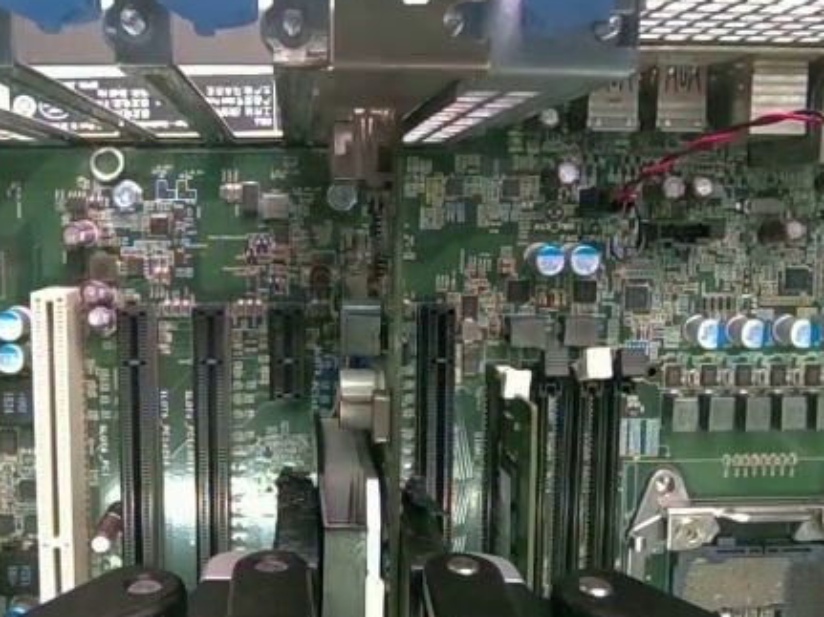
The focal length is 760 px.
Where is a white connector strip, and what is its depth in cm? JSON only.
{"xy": [58, 367], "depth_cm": 19.7}
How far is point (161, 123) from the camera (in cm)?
17.1
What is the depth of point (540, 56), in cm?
9.7
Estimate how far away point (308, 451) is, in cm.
21.1
